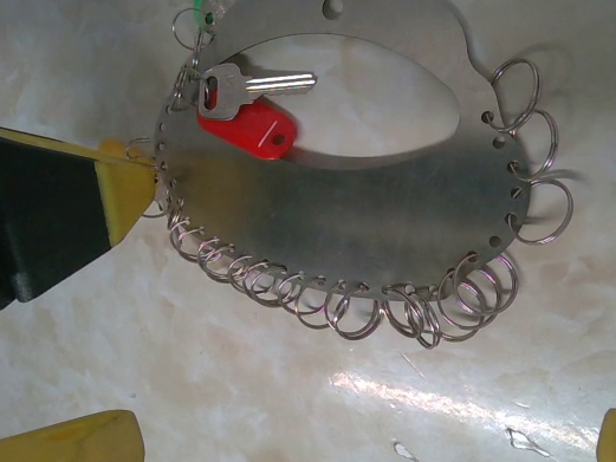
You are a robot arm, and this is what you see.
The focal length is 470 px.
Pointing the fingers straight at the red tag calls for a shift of 4cm to the left and 4cm up.
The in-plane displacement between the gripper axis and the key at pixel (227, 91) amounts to 6cm to the left and 5cm up.
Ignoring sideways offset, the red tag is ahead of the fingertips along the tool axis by 13cm.
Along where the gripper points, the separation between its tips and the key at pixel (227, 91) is 14cm.
